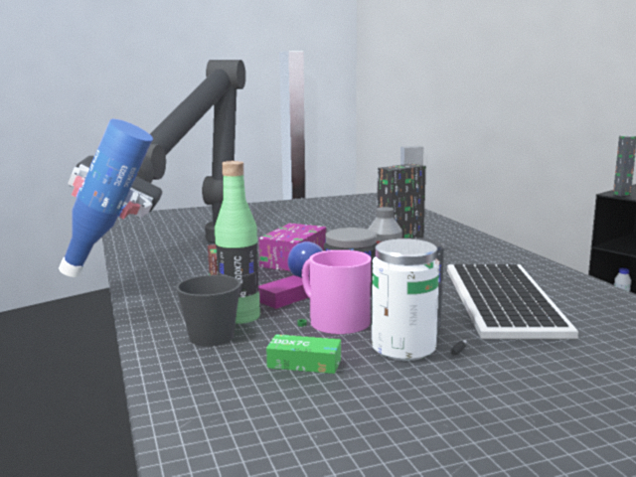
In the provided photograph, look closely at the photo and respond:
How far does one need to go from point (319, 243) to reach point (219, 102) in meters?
0.374

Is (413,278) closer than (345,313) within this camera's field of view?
Yes

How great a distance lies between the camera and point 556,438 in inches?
25.93

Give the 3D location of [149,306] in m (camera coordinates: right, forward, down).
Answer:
(-0.264, 1.035, 0.107)

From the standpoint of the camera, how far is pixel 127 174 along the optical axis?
892 millimetres

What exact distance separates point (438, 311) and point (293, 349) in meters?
0.231

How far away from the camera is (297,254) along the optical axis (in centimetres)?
111.9

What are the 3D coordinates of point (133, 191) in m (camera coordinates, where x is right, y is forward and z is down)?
(-0.279, 0.999, -0.071)

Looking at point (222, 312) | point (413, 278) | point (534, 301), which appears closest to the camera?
point (413, 278)

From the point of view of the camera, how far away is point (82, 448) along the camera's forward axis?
7.254 ft

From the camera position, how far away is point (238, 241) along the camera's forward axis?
3.057ft

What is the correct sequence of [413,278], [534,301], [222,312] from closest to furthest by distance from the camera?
[413,278], [222,312], [534,301]

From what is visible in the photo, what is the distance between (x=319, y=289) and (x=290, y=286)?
0.132 metres

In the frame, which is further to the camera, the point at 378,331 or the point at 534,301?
the point at 534,301

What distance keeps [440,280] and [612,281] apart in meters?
1.910

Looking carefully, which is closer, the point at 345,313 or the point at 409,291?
the point at 409,291

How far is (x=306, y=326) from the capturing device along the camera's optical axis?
3.113ft

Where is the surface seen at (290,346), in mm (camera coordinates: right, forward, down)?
(-34, 816, 133)

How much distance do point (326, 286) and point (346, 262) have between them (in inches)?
3.28

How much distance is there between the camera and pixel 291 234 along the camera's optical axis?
1237 mm

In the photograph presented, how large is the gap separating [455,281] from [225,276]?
0.398 m

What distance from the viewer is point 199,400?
0.742m

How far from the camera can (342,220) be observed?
1.589m
